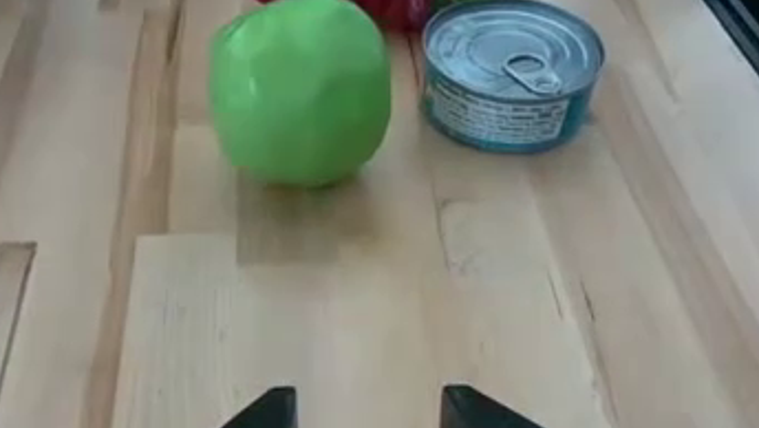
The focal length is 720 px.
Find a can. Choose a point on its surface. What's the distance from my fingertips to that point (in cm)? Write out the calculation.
Where the fingertips would meet: pixel (374, 412), depth ≈ 11.0 cm
Can: pixel (515, 56), depth ≈ 34.1 cm
Ahead = object depth - fingertip depth = 34.1 - 11.0 = 23.1 cm
Right of the fingertips ≈ 8.9 cm
Down from the fingertips ≈ -13.0 cm
Straight-line distance = √(ahead² + right² + down²) = √(23.1² + 8.9² + (-13.0)²) = 28.0 cm
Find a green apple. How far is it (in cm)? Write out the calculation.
Position in the image: (298, 62)
Edges: (210, 88), (389, 88)
Size in the image = 389 - 210 = 179 px
Actual size ≈ 7.3 cm
Distance = focal length · actual size / size in the image = 720 · 7.3 / 179 = 29.4 cm
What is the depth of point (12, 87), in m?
0.382
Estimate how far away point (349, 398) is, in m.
0.260
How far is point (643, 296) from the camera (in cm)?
28.6
